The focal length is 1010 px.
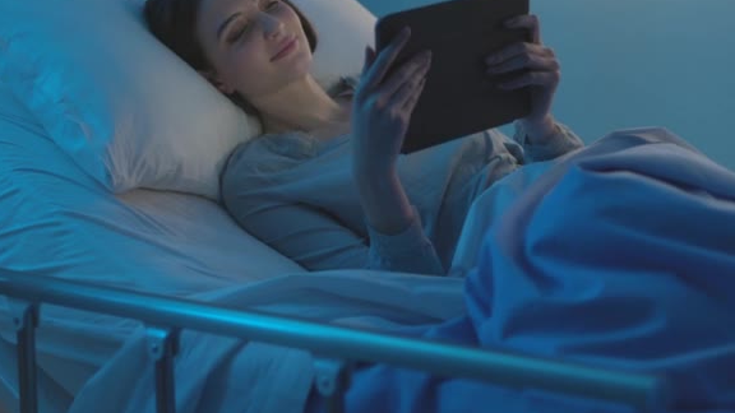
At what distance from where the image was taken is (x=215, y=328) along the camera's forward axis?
0.74 meters

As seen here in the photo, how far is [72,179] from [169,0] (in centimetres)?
36

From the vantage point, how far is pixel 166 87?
140 centimetres

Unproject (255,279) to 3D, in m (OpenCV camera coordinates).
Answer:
(-0.14, 0.09, 1.25)

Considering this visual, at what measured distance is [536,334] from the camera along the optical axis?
0.78 meters

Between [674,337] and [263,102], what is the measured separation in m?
0.96

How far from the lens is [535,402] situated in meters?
0.69

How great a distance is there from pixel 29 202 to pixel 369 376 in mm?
602

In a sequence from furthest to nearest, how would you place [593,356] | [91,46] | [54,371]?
[91,46] > [54,371] > [593,356]

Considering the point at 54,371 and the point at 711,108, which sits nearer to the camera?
the point at 54,371

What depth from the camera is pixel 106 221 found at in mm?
1237

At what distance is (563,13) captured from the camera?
2438mm

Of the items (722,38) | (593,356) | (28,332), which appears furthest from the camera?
(722,38)

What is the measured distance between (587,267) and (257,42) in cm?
85

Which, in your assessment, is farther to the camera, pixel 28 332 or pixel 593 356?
pixel 28 332

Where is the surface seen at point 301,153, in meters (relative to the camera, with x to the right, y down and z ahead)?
(-0.10, -0.08, 1.49)

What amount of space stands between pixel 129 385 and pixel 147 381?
0.02 meters

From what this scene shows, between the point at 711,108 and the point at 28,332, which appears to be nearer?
the point at 28,332

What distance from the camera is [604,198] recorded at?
0.81 m

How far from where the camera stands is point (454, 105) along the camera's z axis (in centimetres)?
125

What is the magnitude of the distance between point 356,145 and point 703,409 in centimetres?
59

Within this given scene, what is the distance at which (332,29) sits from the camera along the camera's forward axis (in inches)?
72.2

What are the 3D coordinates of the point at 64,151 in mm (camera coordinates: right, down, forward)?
(-397, -73, 1322)
